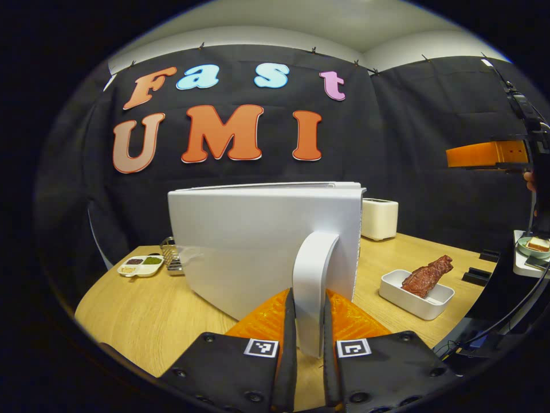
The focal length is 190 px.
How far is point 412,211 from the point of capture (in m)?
0.770

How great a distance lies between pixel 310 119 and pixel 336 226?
0.911 meters

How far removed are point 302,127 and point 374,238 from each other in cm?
68.6

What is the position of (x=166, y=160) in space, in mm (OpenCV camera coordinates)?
(-491, -226, 691)

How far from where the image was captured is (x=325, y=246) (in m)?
0.117

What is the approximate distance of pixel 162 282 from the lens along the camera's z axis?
0.391 m

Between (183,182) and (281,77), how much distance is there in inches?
31.03

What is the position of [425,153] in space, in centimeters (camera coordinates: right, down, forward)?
(83.1, -35.4, 73.1)

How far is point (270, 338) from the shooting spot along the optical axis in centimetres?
7.4

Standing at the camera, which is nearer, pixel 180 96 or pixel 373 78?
pixel 180 96

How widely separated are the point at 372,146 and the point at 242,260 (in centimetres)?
112.1

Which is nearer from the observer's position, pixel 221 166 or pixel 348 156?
pixel 221 166

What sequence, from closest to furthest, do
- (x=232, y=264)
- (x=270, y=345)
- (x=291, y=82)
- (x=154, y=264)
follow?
(x=270, y=345) < (x=232, y=264) < (x=154, y=264) < (x=291, y=82)

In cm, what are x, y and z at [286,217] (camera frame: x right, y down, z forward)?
(0.9, 1.0, 14.7)

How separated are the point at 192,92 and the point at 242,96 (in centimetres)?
26.2

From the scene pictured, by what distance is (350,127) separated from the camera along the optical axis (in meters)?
0.922

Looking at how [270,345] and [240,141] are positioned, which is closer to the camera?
[270,345]

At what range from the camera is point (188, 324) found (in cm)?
24.3

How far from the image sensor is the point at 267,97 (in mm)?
774

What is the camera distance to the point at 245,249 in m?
0.184

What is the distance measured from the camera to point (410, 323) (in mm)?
182

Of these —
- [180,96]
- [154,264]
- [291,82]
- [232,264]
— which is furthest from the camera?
[291,82]

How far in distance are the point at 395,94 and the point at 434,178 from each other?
65.1 cm
